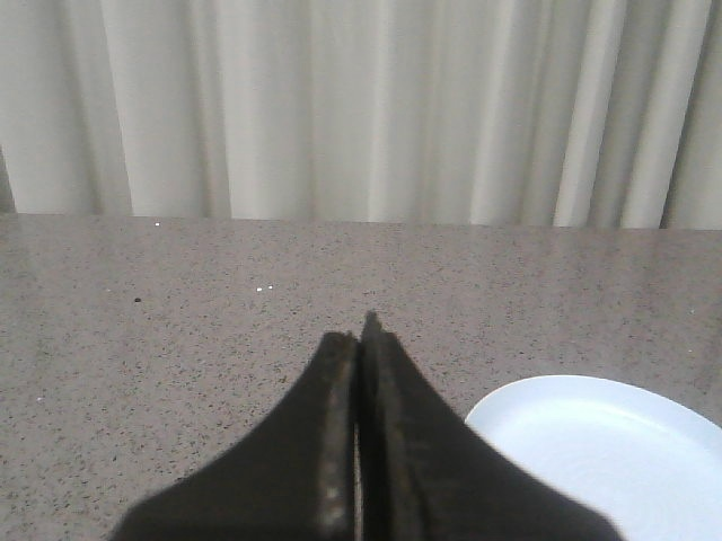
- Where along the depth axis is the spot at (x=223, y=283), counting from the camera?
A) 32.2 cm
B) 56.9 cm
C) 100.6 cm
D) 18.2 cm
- B)
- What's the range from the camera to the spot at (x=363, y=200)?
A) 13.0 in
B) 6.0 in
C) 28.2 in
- C)
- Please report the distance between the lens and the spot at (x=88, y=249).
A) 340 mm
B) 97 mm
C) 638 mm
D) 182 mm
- C)
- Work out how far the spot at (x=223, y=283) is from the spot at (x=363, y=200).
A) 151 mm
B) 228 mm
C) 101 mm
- B)
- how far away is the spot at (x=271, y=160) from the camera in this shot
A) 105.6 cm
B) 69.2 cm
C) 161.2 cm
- B)
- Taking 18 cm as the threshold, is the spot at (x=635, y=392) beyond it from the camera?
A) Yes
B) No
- A)
